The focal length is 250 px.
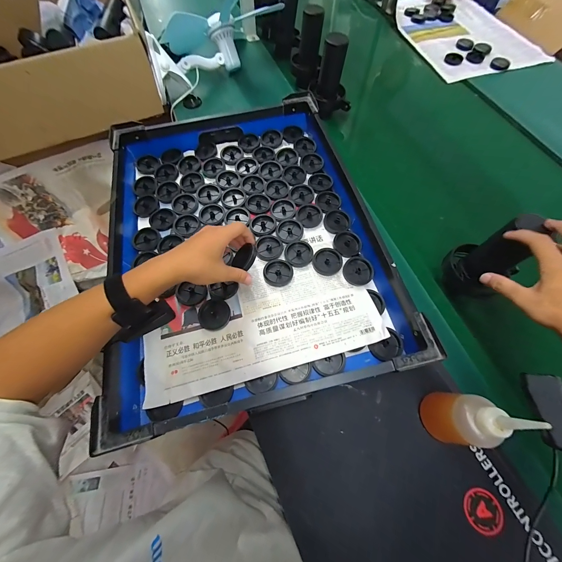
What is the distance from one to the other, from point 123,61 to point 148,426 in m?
0.92

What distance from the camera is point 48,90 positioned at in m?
0.68

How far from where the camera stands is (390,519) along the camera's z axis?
33.5cm

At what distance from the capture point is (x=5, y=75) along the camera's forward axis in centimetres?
62.0

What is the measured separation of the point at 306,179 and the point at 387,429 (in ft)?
1.61

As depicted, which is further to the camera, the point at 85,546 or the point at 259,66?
the point at 259,66

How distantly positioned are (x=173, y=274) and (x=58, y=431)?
20.1 centimetres

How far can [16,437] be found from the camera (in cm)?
21.6

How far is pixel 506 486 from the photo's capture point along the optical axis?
1.115ft

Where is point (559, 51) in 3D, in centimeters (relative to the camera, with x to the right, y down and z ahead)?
(119.1, -98.3, 107.4)

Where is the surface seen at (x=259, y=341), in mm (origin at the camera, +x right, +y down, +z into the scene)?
(-34, 98, 404)

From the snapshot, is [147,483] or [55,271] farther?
[147,483]

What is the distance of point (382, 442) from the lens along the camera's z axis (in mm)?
368

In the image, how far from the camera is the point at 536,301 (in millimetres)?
296

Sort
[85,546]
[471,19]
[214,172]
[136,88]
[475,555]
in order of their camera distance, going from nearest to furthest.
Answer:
[85,546], [475,555], [214,172], [136,88], [471,19]

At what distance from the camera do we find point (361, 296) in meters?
0.44

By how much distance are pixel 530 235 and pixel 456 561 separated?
1.390 feet

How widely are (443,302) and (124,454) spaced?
1248mm

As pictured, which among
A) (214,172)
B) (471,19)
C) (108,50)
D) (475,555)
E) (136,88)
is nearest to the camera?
(475,555)

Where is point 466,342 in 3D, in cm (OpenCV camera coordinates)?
(32.2, 10.7, 43.6)

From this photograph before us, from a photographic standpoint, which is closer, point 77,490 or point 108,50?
point 108,50

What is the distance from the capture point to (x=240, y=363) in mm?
393

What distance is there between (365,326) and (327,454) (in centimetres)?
19.8
